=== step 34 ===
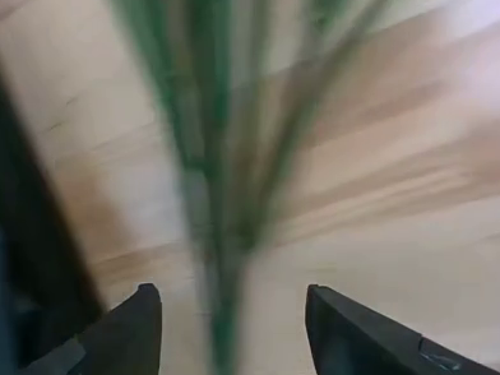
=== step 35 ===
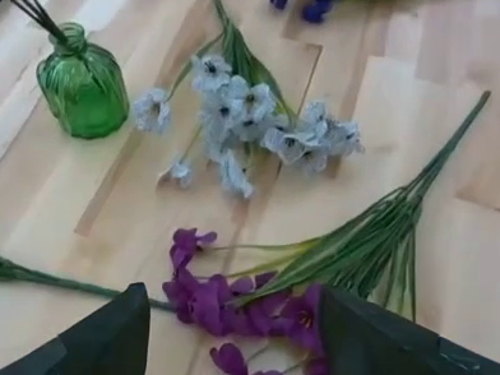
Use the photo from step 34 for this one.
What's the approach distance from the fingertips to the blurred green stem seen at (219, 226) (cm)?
1.4 centimetres
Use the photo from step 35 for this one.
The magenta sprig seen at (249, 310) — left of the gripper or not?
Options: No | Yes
No
